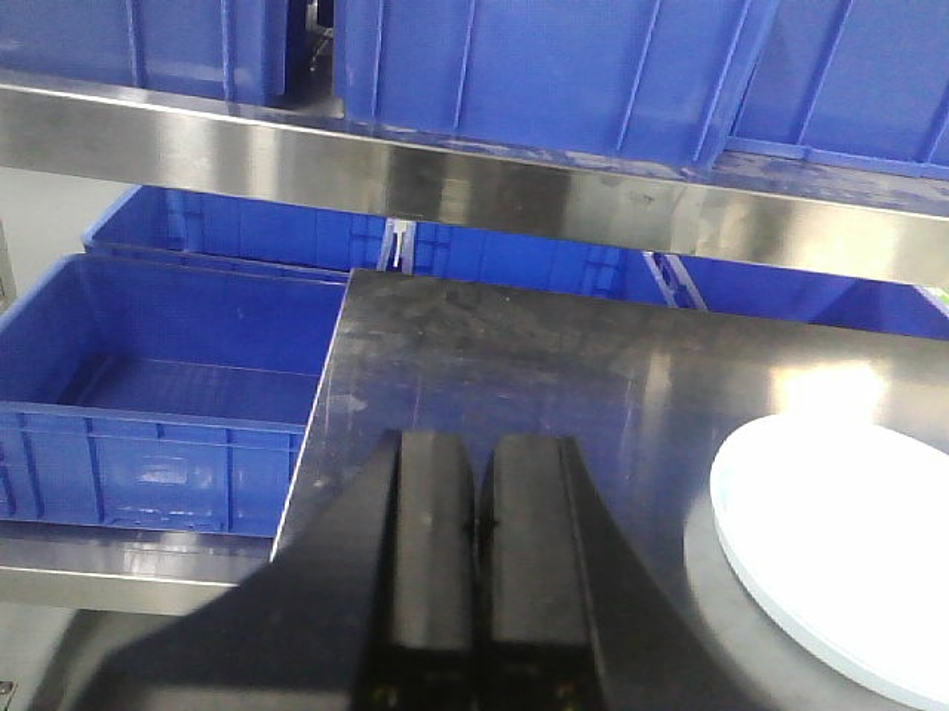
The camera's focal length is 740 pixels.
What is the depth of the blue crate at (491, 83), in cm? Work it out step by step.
Real span ≈ 31.9 cm
Edges: (337, 83), (746, 83)
Apparent span = 746 - 337 = 409 px
Depth = focal length * real span / apparent span = 740 * 31.9 / 409 = 57.7 cm
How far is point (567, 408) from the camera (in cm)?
46.3
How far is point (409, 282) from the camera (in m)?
0.566
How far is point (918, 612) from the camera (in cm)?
36.0
